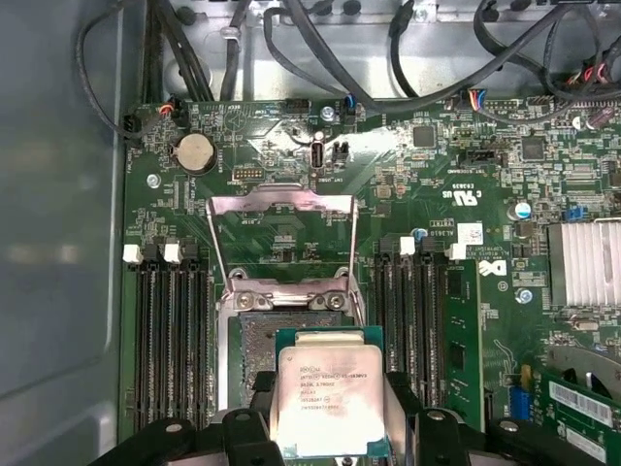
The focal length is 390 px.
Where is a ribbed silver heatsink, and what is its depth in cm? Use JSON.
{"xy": [585, 249], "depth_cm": 18.7}
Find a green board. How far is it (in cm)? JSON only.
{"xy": [419, 170], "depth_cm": 20.5}
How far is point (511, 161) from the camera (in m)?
0.205
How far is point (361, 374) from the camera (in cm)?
15.6
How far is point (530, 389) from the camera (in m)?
0.182
